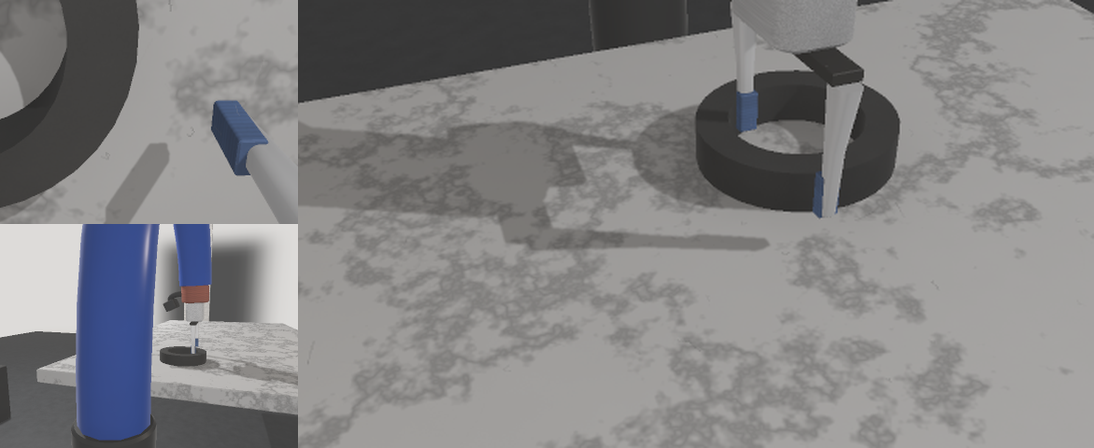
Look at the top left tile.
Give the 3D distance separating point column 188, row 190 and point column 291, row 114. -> Between point column 188, row 190 and point column 291, row 114, the distance is 47 mm.
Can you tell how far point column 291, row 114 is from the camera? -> Judging by eye, point column 291, row 114 is 148 mm from the camera.
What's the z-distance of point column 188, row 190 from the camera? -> The camera sees point column 188, row 190 at a depth of 158 mm.
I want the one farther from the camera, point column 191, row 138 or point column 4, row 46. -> Depth comparison of point column 191, row 138 and point column 4, row 46: the farther is point column 191, row 138.
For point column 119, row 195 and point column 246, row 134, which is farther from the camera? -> Of the two, point column 119, row 195 and point column 246, row 134, the farther is point column 119, row 195.
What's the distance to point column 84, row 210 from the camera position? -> The depth at point column 84, row 210 is 156 mm.
